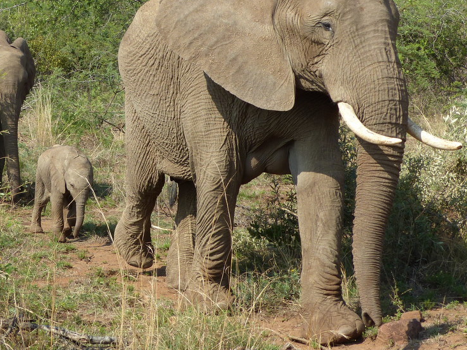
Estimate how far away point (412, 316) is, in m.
9.80
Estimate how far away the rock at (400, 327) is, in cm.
932.0
